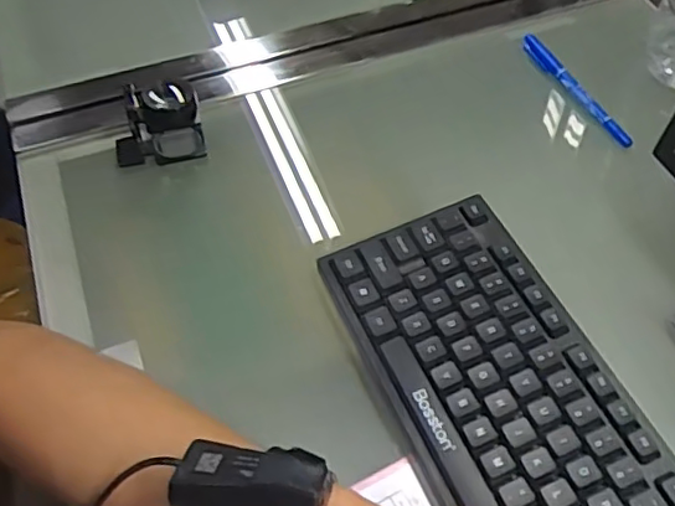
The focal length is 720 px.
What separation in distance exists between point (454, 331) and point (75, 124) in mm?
349

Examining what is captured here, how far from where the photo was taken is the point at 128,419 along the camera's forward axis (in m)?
0.382

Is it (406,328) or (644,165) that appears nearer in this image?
(406,328)

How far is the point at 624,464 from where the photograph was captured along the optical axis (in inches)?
15.10

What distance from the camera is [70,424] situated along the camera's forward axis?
37.4 cm

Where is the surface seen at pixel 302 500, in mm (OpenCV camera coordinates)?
(-15, 107, 308)

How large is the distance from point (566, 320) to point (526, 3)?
0.363 meters

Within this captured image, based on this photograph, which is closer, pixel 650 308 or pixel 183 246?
pixel 183 246

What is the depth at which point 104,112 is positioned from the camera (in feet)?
1.915

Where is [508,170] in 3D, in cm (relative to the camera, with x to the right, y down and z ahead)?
(16.5, -8.0, 69.2)

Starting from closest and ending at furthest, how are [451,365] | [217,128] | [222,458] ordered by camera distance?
[222,458] < [451,365] < [217,128]

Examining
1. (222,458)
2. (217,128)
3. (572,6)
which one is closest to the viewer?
(222,458)

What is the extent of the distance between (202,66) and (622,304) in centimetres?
45.3

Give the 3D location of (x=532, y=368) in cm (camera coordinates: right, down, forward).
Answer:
(11.5, 6.8, 41.9)

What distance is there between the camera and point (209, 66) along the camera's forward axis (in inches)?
24.32

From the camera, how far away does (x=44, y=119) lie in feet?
1.897

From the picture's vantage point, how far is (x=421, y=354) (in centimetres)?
43.1

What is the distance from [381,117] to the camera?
2.088 feet

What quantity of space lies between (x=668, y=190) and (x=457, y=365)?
363 mm

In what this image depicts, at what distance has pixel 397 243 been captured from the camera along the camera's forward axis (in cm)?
47.9

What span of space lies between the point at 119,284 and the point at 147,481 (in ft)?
0.948

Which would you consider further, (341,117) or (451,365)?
(341,117)

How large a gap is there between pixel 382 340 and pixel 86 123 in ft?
1.017
